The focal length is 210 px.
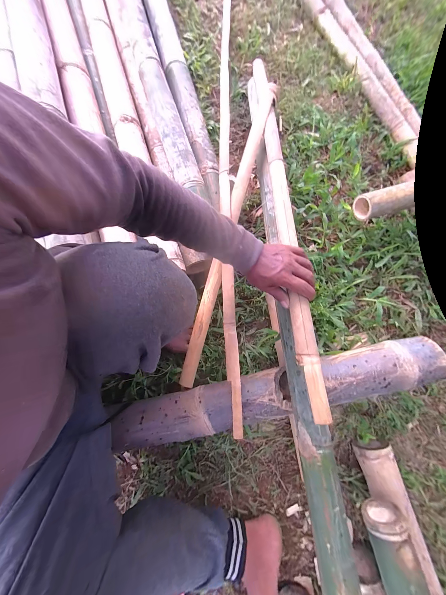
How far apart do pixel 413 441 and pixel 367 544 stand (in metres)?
0.259

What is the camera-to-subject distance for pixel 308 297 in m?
0.372

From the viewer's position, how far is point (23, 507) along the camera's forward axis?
12.12 inches

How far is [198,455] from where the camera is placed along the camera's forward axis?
523 mm

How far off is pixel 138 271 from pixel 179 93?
0.770 meters

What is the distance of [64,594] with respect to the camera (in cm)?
29.5

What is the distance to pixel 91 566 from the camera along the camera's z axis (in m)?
0.329

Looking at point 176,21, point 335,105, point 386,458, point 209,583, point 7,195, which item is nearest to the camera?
point 7,195

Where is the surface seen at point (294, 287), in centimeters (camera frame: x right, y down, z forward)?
(12.6, -1.7, 36.2)

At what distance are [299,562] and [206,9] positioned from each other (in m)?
1.855

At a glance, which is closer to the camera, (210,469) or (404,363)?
(404,363)

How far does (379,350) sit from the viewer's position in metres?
0.432

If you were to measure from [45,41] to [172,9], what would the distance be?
62.8 centimetres

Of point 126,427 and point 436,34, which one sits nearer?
point 126,427

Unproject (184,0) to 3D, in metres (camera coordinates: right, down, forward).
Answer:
(-0.157, -1.199, 0.834)

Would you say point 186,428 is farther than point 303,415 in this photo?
Yes

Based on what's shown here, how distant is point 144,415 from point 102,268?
0.384 meters

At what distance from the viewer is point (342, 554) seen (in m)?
0.311

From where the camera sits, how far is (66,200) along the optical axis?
17.9 centimetres

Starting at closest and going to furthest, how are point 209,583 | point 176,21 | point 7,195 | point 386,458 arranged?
point 7,195, point 209,583, point 386,458, point 176,21

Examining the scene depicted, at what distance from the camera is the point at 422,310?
0.581 meters

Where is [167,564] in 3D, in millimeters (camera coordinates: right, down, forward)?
(-101, 492, 380)

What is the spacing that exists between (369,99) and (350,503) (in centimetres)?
121.9
